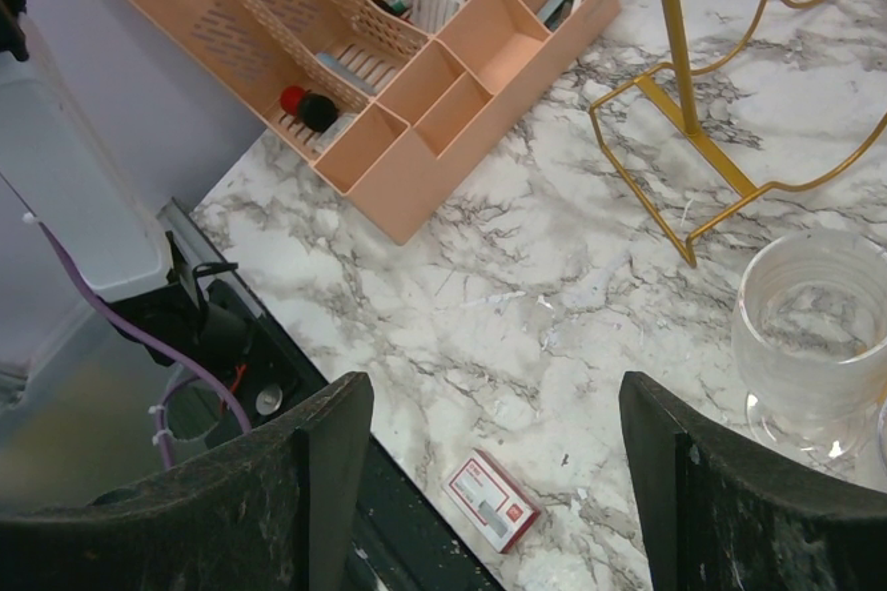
left or right to line up w/ the red-and-white pack at pixel x=481, y=489?
left
if the hand moves 0.05 m straight ahead, does it still fall short of the red-and-white pack at pixel x=481, y=489
True or false?
true
